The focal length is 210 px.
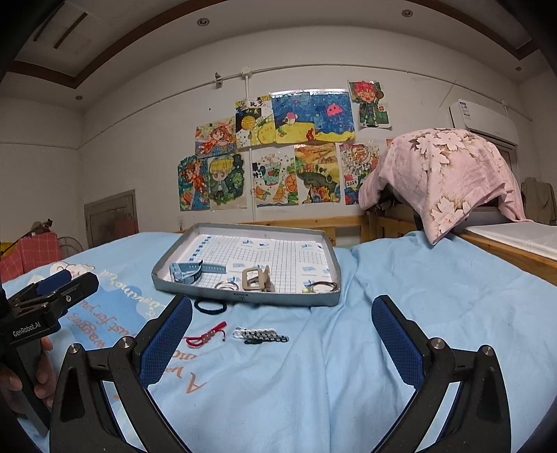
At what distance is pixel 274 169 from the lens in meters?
1.265

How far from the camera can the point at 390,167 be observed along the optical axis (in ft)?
2.117

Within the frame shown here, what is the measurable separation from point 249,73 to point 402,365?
1631 mm

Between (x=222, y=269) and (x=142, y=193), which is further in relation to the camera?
(x=142, y=193)

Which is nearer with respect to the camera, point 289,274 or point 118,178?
point 289,274

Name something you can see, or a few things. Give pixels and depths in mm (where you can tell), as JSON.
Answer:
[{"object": "grey tray", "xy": [244, 296], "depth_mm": 337}, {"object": "pink floral cloth", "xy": [446, 174], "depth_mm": 417}, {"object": "red string bracelet", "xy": [207, 335]}, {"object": "black hair tie", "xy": [210, 307]}, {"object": "white-and-black chain bracelet", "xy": [261, 335]}, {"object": "bead", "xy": [320, 286], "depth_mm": 386}]

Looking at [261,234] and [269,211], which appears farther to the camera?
[269,211]

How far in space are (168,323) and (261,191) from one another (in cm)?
125.9

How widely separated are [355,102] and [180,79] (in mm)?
1350

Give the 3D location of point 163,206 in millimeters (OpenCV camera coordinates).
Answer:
(-864, -216, 1409)

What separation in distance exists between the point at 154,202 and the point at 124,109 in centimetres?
104.8

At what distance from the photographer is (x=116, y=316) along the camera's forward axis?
24.5 cm

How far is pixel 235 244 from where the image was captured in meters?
0.520

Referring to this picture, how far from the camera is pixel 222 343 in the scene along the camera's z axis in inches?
9.44

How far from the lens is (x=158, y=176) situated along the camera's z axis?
1.380 metres

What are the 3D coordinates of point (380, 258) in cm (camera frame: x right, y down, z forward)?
(21.9, 5.1, 43.1)

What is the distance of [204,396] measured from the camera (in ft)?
0.477

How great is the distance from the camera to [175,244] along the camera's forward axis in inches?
18.05
